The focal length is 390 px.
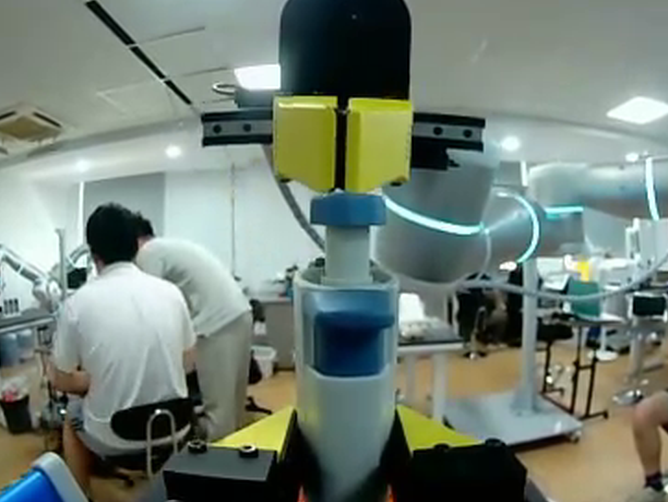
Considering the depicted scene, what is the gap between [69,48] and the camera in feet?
6.365

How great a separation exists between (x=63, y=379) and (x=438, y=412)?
165.7cm

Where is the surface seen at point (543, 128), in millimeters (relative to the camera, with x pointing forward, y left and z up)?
(3812, -2343, 1397)

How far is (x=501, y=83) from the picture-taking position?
3.064 m

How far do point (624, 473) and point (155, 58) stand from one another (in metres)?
3.937

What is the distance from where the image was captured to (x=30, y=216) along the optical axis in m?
4.351

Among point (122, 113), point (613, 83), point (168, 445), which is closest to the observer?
point (168, 445)

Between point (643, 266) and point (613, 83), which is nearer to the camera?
point (613, 83)

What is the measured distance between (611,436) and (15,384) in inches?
159.22

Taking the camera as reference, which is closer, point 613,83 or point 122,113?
point 613,83

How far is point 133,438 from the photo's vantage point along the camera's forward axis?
1.067 meters

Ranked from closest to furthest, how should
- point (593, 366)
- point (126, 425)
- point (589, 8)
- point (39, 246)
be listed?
point (126, 425) < point (589, 8) < point (593, 366) < point (39, 246)

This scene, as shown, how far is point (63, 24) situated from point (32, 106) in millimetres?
1445

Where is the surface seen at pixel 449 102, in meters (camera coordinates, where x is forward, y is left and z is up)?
(3.587, -1.138, 1.483)

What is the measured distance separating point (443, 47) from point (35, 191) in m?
5.528

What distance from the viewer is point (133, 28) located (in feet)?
6.350

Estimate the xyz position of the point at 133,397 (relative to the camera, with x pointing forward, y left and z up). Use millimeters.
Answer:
(1123, 671, -485)

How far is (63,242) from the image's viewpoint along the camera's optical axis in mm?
2512

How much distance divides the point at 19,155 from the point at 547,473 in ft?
19.344

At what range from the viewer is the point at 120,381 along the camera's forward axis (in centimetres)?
110.5

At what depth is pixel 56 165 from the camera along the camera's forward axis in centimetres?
418.9

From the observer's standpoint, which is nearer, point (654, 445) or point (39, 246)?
point (654, 445)

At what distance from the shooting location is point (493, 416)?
2.258m
